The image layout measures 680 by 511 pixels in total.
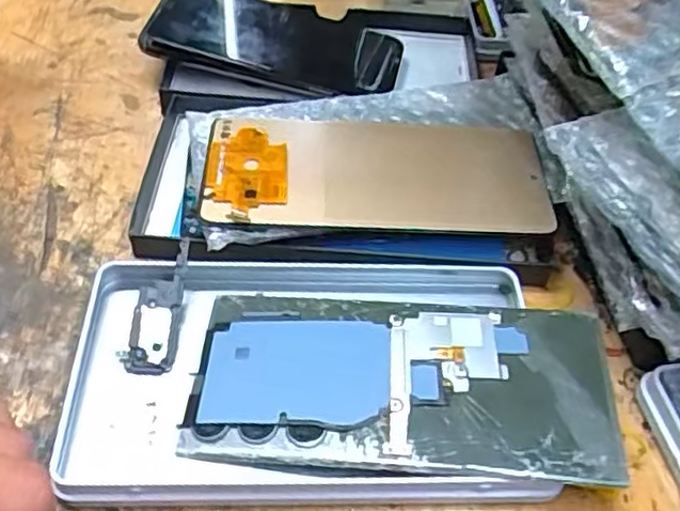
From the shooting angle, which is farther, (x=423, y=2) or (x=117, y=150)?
(x=423, y=2)

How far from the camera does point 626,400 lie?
0.283 metres

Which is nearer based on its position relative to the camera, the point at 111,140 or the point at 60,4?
the point at 111,140

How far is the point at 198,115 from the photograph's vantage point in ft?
1.173

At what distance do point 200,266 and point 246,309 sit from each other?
2.7 centimetres

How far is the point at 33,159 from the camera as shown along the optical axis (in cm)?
36.0

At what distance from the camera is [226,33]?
0.393 m

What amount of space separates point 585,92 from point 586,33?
5.5 cm

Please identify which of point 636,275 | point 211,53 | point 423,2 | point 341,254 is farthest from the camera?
point 423,2

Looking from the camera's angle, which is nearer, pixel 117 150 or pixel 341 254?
pixel 341 254

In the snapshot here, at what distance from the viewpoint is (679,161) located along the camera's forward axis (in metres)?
0.227

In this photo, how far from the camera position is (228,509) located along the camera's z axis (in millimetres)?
247

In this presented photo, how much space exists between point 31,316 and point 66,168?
0.095 metres

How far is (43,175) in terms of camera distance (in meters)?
0.353

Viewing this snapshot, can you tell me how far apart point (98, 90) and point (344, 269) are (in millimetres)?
196

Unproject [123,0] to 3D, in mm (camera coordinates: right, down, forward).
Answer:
(-143, -168, 460)

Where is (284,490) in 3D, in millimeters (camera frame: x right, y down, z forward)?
(-19, 82, 243)

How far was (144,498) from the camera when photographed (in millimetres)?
241

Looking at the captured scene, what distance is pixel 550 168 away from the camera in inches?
13.07

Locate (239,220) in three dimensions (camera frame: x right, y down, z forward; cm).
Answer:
(-4.4, -1.5, 30.5)

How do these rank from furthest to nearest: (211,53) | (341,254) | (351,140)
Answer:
(211,53) > (351,140) > (341,254)

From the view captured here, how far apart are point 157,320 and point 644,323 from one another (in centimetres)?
19.1

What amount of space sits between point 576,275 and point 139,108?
24.9 cm
